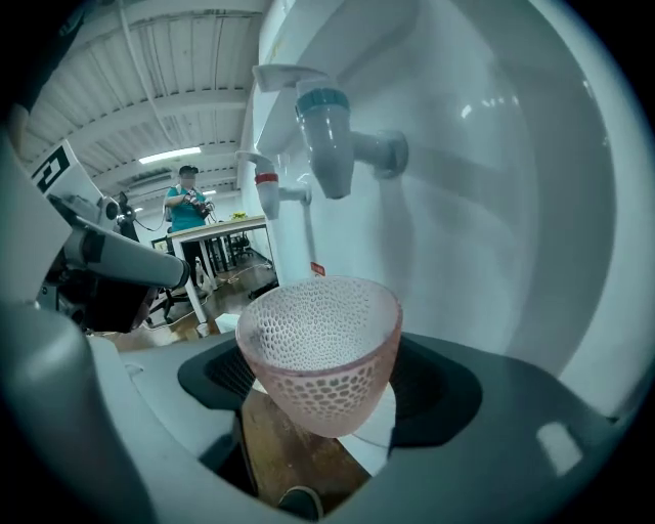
Query: Give a pixel on a red tap, and its distance along the optical axis in m.
Result: (269, 184), 0.145 m
Query: Which is closest to the camera between the point at (339, 258) and the point at (437, 315)?
Result: The point at (437, 315).
Query: Looking at this photo, what's the depth of the point at (260, 187)?
Result: 0.147 m.
